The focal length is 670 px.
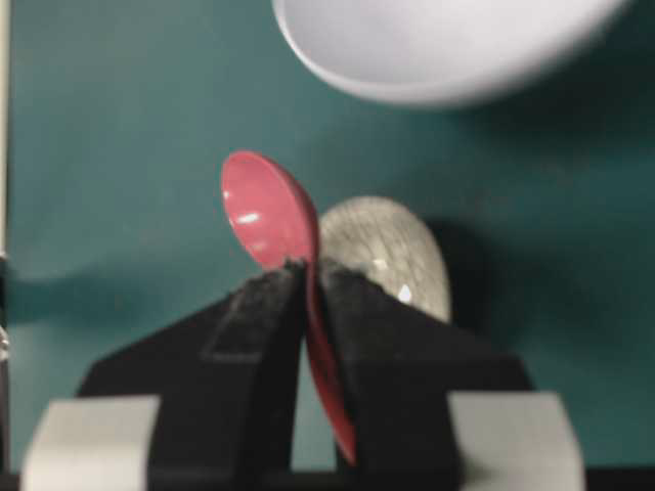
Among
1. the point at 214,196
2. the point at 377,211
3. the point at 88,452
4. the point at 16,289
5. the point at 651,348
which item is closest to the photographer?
the point at 88,452

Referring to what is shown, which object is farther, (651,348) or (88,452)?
(651,348)

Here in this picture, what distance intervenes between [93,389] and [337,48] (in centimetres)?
22.3

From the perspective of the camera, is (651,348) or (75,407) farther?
(651,348)

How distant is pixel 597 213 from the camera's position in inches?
10.06

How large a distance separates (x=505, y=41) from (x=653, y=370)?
14.5 cm

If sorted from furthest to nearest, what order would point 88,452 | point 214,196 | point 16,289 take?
point 16,289
point 214,196
point 88,452

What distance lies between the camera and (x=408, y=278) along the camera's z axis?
0.270 meters

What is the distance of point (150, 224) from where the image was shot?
14.51 inches

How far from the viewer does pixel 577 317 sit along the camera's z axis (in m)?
0.247

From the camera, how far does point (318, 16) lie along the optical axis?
0.947 ft

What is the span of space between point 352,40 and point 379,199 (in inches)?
2.98

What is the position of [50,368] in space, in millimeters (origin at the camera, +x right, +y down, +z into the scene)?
(-152, 63, 370)

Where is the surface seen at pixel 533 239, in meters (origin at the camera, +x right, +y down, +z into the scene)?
(0.083, -0.006, 0.264)

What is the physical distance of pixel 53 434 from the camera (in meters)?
0.074

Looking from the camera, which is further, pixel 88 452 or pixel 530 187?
pixel 530 187

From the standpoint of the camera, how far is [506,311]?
0.853 feet

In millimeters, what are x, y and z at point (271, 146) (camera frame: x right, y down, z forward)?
(-27, -57, 345)

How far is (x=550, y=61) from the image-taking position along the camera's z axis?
0.732ft

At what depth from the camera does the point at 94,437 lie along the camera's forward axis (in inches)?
2.90

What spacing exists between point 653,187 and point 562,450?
8.12 inches

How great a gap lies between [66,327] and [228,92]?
0.161 meters

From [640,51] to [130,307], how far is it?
27.1 cm
